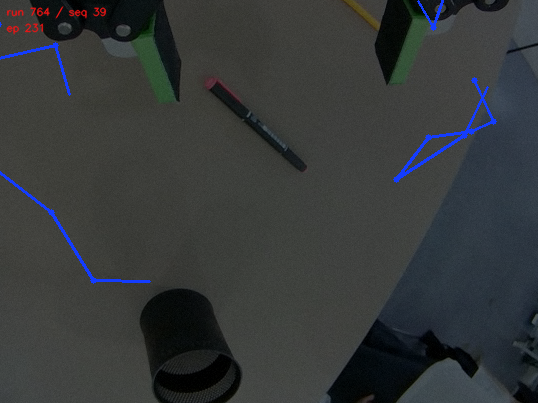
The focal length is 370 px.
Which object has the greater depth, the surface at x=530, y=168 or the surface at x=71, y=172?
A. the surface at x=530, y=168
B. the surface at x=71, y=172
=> A
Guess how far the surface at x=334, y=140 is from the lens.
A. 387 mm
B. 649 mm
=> A
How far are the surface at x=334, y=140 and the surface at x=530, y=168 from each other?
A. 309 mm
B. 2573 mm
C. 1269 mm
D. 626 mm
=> B
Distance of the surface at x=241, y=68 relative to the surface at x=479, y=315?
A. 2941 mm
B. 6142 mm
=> A
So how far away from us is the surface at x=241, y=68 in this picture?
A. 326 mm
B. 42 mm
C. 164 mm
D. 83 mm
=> A
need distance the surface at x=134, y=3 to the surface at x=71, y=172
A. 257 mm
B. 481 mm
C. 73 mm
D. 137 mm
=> A
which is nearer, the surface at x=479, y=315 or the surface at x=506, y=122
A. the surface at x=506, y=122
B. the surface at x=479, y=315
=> A
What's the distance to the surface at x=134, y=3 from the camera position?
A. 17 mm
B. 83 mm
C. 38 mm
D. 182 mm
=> B
